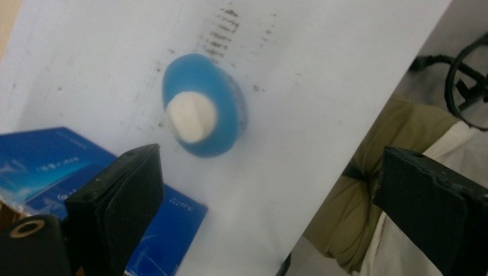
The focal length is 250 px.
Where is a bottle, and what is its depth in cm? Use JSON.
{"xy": [204, 104], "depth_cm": 15.9}
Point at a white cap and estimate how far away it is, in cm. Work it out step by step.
Location: (190, 109)
Endpoints: (174, 99), (209, 134)
Span in pixels = sqrt((209 - 174)**2 + (134 - 99)**2) = 49 px
True span ~ 3.2 cm
Depth = focal length * true span / span in pixels = 250 * 3.2 / 49 = 16.3 cm
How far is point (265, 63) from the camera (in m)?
0.337
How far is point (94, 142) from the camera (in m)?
0.367
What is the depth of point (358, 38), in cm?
32.7
